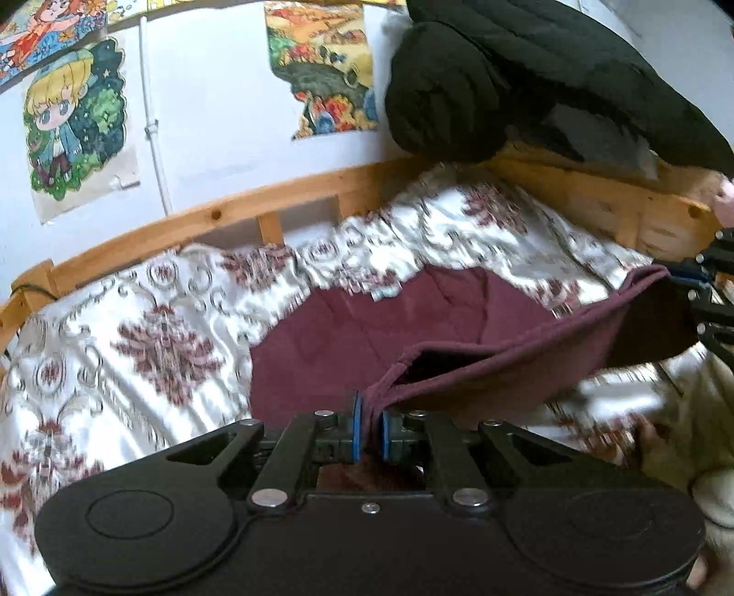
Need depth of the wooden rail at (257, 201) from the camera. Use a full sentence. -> The wooden rail at (257, 201) sits 65.3cm from the camera.
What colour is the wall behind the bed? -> White
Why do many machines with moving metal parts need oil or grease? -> Lubrication reduces friction and wear between the moving parts.
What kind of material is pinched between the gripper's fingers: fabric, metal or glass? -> Fabric
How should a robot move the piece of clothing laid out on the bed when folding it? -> Grip an edge and fold slowly, without tugging
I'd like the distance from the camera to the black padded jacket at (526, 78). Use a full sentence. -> The black padded jacket at (526, 78) sits 44.2cm from the camera.
